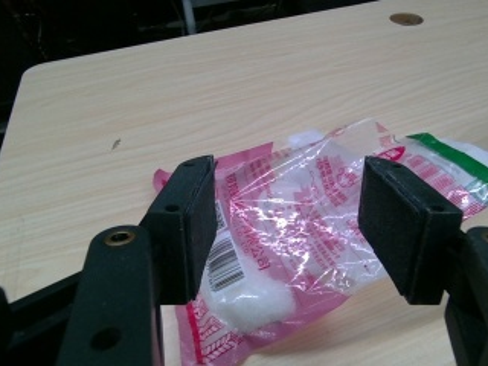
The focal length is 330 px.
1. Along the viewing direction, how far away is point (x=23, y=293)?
Approx. 9 inches.
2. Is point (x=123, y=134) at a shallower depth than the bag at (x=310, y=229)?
No.
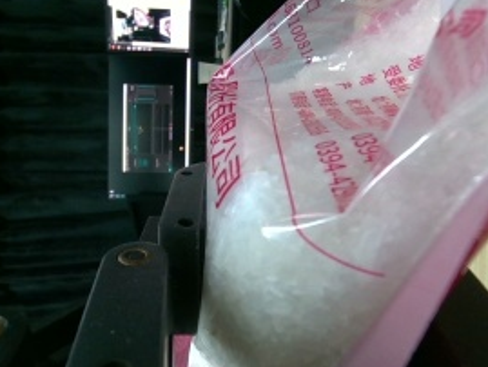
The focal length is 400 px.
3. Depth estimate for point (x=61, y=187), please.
Approx. 72 inches.
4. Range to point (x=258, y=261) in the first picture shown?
Approx. 8 inches.
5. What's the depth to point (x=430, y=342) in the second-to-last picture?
Approx. 7 inches.
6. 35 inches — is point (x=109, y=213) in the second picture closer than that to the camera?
No.
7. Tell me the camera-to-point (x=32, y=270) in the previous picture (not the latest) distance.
Approx. 10 inches.
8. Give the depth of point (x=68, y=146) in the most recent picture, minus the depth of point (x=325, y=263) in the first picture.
64 inches.
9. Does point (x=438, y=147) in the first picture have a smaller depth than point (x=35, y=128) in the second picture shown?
Yes.
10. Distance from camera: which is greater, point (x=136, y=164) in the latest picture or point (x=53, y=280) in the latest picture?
Point (x=53, y=280) in the latest picture.
